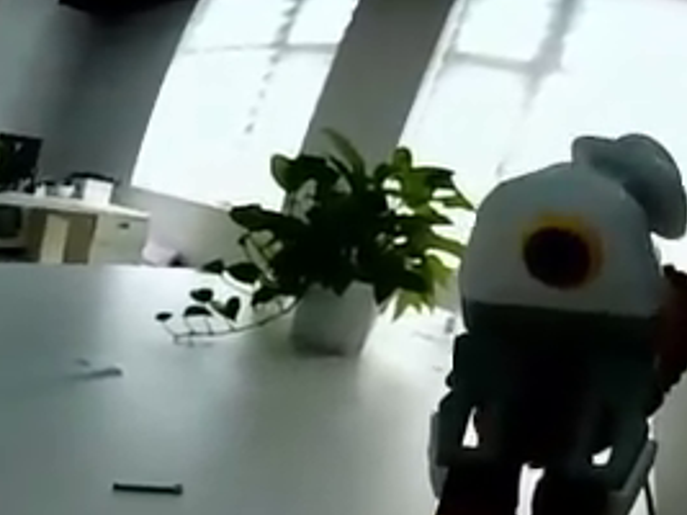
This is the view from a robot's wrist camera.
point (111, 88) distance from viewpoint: 462 cm
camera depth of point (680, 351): 23 cm
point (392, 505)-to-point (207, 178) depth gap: 332 cm
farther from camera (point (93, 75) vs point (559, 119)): Point (93, 75)
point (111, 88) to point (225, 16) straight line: 136 cm
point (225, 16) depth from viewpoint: 399 cm
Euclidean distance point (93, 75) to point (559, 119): 442 cm
